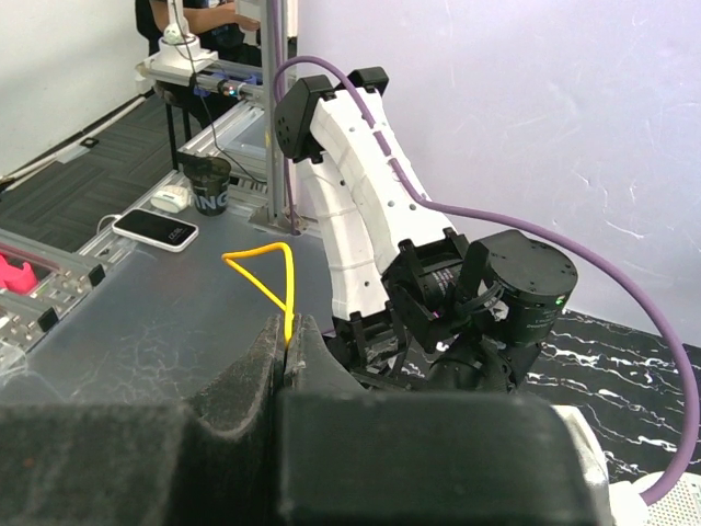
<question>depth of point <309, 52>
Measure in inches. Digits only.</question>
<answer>28.9</answer>
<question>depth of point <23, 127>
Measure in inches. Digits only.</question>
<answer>84.1</answer>
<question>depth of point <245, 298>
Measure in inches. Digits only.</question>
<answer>30.2</answer>
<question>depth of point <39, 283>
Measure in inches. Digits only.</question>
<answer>29.7</answer>
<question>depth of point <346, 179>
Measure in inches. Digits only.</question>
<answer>18.4</answer>
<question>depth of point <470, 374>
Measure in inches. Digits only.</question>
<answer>13.2</answer>
